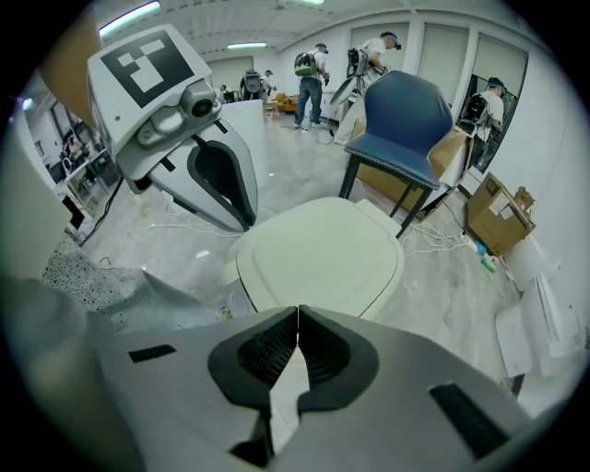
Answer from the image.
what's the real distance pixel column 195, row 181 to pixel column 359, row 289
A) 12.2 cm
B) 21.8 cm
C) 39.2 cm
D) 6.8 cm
B)
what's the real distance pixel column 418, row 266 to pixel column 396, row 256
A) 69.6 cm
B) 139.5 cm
A)
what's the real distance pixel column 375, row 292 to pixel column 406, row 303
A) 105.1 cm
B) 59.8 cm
B)
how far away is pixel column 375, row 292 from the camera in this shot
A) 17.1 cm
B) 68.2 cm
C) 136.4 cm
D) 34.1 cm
A)
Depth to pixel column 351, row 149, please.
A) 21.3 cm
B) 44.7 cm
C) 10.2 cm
B)
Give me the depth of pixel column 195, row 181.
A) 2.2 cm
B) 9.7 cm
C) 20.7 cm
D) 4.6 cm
B)
